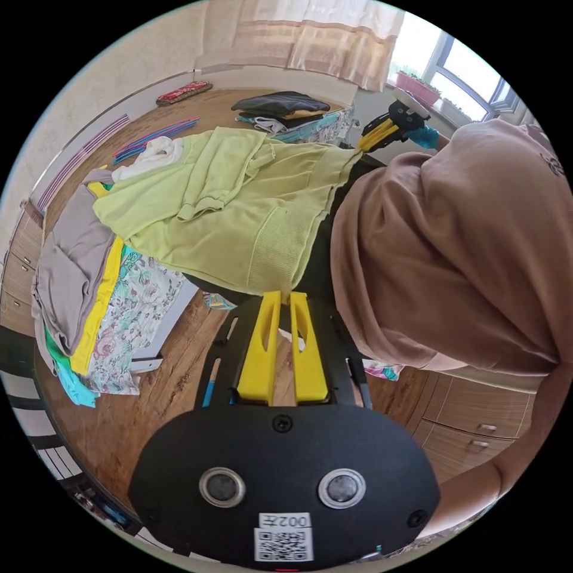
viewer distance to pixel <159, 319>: 60 centimetres
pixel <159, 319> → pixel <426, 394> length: 184 centimetres
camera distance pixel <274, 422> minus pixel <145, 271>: -38 centimetres
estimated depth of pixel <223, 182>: 42 centimetres
